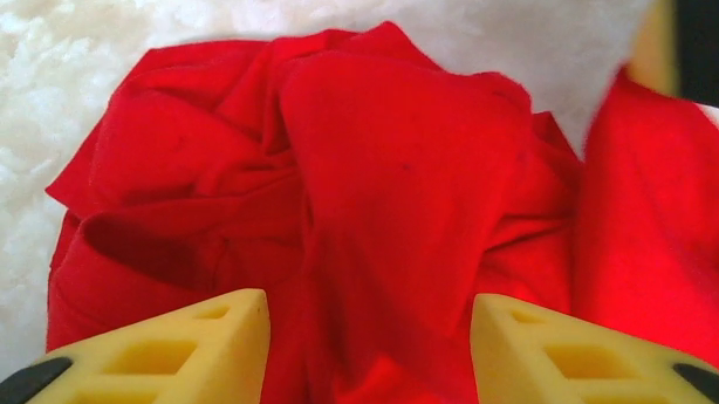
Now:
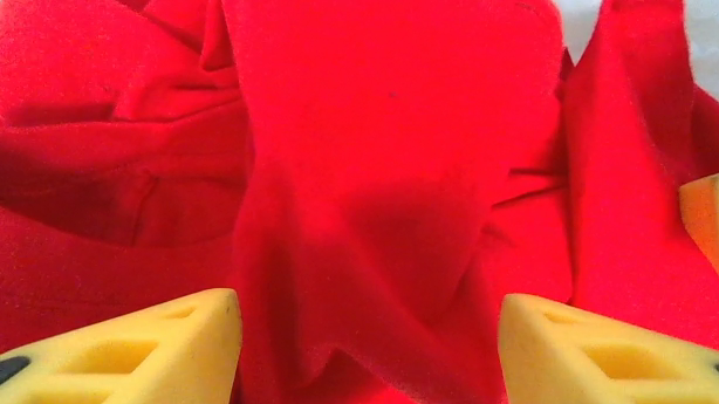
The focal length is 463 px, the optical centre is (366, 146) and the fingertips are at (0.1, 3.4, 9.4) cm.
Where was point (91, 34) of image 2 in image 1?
[176, 132]
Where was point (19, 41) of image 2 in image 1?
[123, 141]
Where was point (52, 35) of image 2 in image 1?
[147, 135]
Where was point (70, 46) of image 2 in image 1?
[161, 142]
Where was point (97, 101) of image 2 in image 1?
[183, 183]
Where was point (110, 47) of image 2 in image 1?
[191, 141]
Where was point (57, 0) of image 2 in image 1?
[149, 108]
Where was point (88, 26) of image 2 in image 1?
[173, 126]
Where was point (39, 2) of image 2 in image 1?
[135, 111]
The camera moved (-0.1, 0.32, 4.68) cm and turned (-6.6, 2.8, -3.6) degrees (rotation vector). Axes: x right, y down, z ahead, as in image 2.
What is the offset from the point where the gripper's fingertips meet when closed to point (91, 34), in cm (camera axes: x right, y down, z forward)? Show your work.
Match in image 1: (176, 132)
Lens distortion: small
With the camera's turn undone = (176, 132) rotated by (6.6, -2.8, 3.6) degrees = (150, 64)
Shift in x = 150 − 91 = 59 px
Pixels from centre = 150 − 366 = -216 px
Depth = (focal length × move right − pixels from centre × move ahead) ÷ shift = (463 × (-0.1) − (-216) × 4.68) ÷ 59 = (-46.3 − (-1010.88)) ÷ 59 = 964.58 ÷ 59 = 16.3 cm
Right of the camera = (x − centre x) × depth ÷ focal length = (91 − 366) × 16.3 ÷ 463 = -9.7 cm
Down from the camera = (y − centre y) × depth ÷ focal length = (34 − 146) × 16.3 ÷ 463 = -3.9 cm
From the fingertips = (right, down, depth) − fingertips = (-9.7, -3.9, 16.3) − (0.1, 3.4, 9.4) = (-9.8, -7.3, 6.9) cm
Between the fingers? no
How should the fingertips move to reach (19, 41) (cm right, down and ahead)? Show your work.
Match in image 1: (123, 141)
Lens distortion: small
With the camera's turn undone = (123, 141) rotated by (6.6, -2.8, 3.6) degrees = (93, 70)
Shift in x = 93 − 19 = 74 px
Pixels from centre = 93 − 366 = -273 px
Depth = (focal length × move right − pixels from centre × move ahead) ÷ shift = (463 × (-0.1) − (-273) × 4.68) ÷ 74 = (-46.3 − (-1277.64)) ÷ 74 = 1231.34 ÷ 74 = 16.6 cm
Right of the camera ≈ -12.7 cm
Down from the camera ≈ -3.8 cm
From the fingertips = (right, down, depth) − fingertips = (-12.7, -3.8, 16.6) − (0.1, 3.4, 9.4) = (-12.8, -7.2, 7.2) cm
Between the fingers? no
